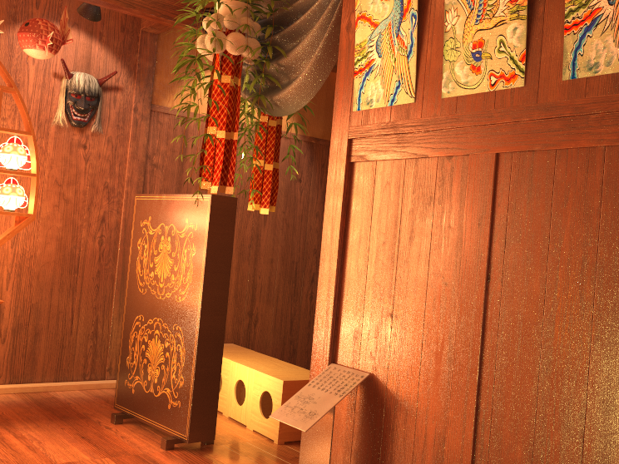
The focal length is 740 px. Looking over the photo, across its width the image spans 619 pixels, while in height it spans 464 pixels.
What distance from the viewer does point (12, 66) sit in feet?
15.3

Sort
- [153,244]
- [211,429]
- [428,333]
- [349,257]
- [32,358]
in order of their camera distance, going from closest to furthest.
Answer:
[428,333], [349,257], [211,429], [153,244], [32,358]

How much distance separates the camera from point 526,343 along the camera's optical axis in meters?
2.29

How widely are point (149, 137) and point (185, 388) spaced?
2.14 m

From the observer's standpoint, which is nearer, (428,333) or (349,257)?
(428,333)

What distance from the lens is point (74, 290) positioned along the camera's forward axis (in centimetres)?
494

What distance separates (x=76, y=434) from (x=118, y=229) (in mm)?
1636

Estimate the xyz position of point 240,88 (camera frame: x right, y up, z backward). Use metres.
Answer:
(-0.35, 0.74, -3.84)

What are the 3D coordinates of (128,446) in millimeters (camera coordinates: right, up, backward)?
(-870, -1037, -3673)

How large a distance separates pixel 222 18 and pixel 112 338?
240cm

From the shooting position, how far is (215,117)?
3.78m

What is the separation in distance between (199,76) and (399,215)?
140cm

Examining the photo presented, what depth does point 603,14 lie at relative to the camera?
211 centimetres

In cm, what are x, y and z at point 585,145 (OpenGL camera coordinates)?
(83, 26, -216)

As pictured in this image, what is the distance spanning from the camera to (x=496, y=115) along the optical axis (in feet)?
8.00

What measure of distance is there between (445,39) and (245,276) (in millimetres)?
3323

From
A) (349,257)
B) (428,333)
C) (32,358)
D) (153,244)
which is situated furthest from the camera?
(32,358)

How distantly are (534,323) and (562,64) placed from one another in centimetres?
82

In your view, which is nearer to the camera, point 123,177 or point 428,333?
point 428,333

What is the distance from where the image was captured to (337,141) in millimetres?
3163

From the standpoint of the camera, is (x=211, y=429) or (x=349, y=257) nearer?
(x=349, y=257)

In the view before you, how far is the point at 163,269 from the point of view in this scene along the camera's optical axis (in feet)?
12.9

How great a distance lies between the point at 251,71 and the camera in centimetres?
392
